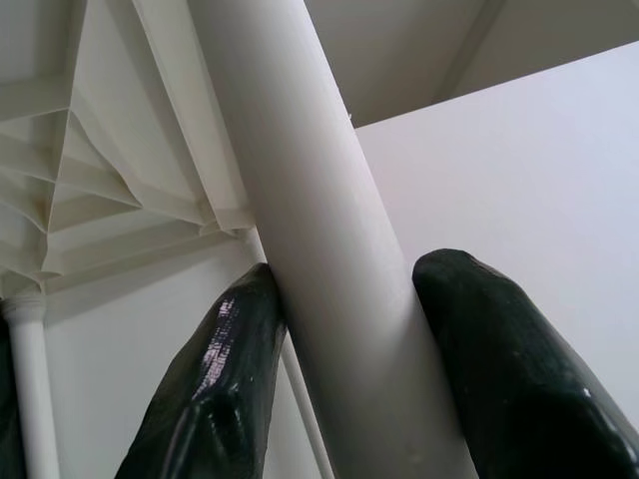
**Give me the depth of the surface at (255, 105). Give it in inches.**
3.5 inches

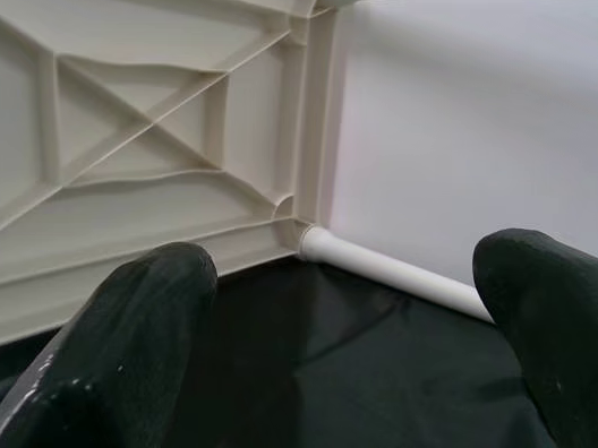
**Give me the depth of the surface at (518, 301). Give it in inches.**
3.4 inches

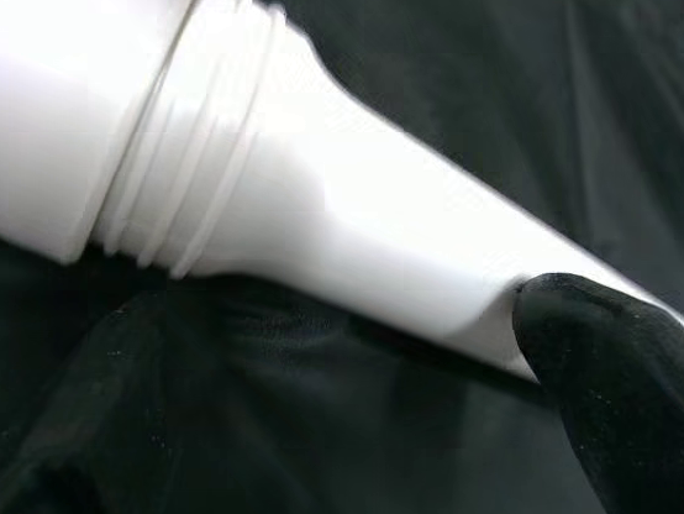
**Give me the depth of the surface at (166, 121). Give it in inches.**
2.6 inches

